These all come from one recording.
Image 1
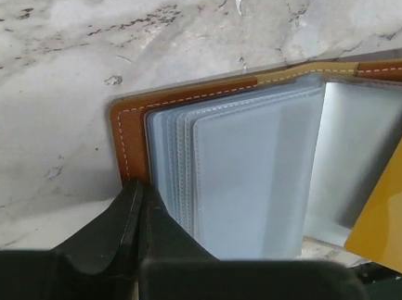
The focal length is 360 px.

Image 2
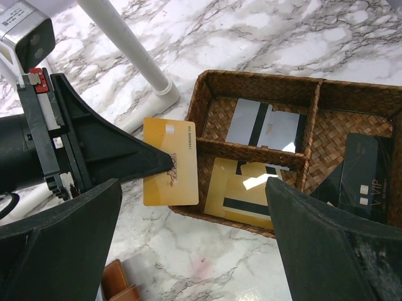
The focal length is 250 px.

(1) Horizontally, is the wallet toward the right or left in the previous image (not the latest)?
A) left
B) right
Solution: B)
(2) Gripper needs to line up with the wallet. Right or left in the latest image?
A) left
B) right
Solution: A)
